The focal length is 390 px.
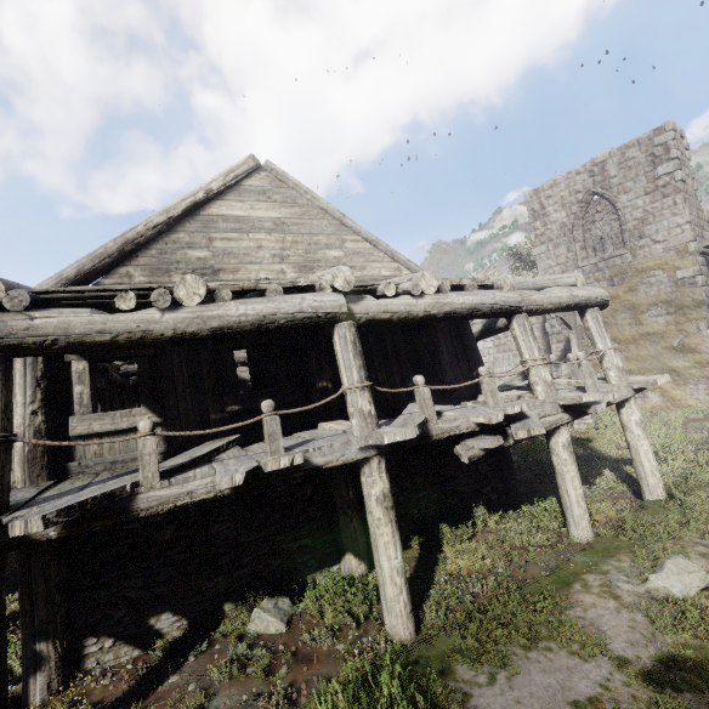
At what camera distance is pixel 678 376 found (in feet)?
51.6

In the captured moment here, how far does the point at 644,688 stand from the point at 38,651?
7463 mm

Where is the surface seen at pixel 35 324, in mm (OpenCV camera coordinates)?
(-3719, -342, 4508)

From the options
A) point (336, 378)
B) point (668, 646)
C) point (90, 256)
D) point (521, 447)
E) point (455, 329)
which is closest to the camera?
point (668, 646)

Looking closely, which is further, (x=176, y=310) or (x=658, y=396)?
(x=658, y=396)

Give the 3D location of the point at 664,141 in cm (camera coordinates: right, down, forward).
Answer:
(1217, -834, 1566)

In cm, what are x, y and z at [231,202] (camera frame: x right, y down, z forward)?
(-264, -325, 840)

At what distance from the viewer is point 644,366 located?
1661 centimetres

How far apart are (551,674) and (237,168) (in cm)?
985

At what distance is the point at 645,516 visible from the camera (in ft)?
23.2

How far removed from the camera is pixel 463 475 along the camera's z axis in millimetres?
9195

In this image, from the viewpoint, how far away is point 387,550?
5506mm

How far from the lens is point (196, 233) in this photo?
8.01m

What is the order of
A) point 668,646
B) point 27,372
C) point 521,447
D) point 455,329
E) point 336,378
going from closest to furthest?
point 668,646
point 27,372
point 455,329
point 336,378
point 521,447

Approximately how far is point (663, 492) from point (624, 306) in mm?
11157

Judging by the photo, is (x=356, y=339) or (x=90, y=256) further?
(x=90, y=256)

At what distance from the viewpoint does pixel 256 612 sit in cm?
611

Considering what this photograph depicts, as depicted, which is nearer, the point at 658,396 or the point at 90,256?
the point at 90,256

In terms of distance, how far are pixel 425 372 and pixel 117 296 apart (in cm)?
880

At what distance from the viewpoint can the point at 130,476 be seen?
479cm

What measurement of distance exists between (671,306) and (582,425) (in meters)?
5.86

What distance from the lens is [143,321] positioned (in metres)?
5.01

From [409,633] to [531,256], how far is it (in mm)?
27422
